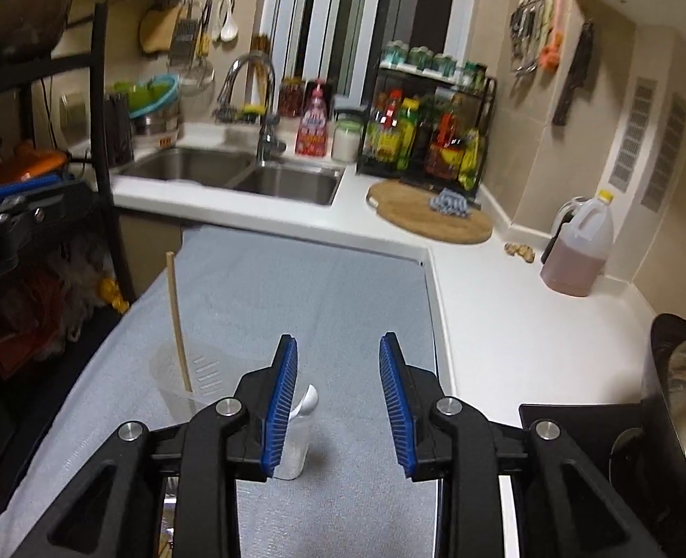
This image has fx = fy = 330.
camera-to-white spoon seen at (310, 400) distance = 23 cm
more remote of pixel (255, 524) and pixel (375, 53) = pixel (375, 53)
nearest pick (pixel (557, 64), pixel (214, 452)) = pixel (214, 452)
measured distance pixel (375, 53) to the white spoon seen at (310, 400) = 121 cm
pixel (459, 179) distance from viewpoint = 100 cm
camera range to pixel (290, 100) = 107 cm
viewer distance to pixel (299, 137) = 108 cm
